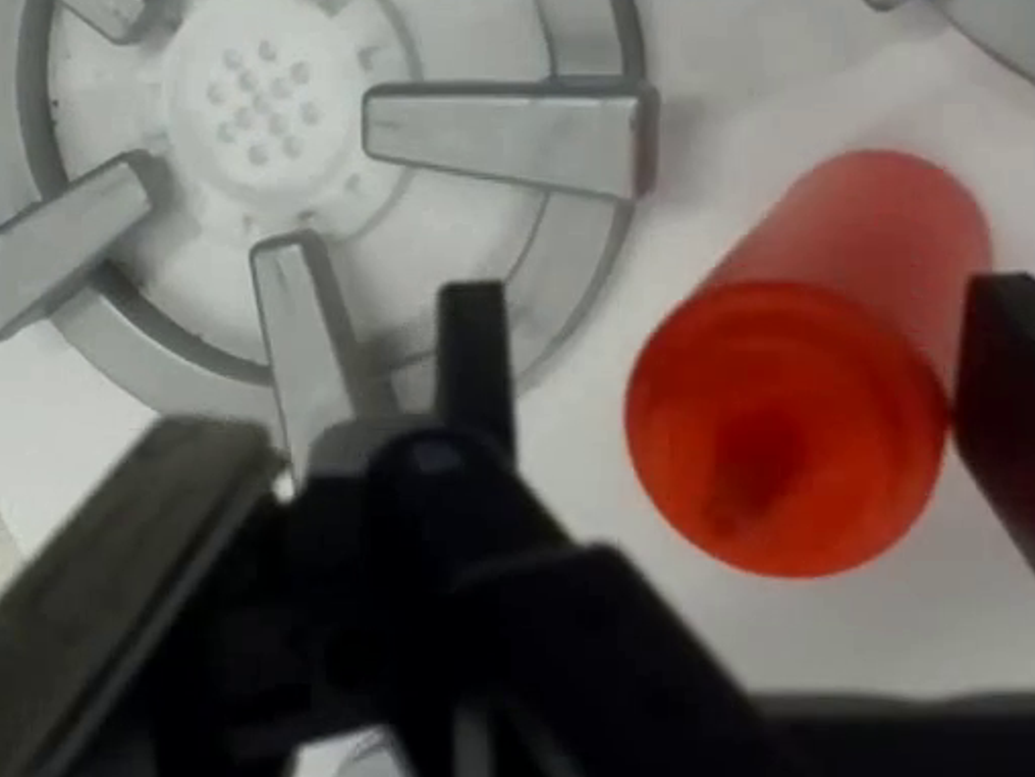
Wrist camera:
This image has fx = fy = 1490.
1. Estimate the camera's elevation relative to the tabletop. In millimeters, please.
247 mm.
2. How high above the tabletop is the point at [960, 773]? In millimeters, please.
165 mm.
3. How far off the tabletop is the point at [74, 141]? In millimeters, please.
0 mm.
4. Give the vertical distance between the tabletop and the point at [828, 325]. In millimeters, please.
94 mm.
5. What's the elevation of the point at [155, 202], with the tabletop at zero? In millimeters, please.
16 mm.
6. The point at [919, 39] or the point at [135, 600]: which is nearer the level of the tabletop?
The point at [919, 39].
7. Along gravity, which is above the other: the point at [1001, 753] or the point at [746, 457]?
The point at [1001, 753].
